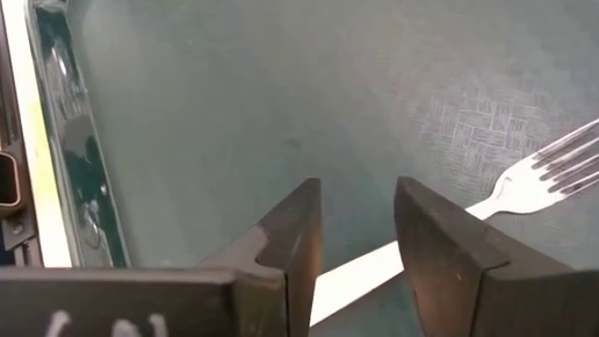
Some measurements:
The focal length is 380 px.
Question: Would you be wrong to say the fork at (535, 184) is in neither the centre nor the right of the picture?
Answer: Yes.

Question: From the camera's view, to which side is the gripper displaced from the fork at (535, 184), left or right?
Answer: Left.

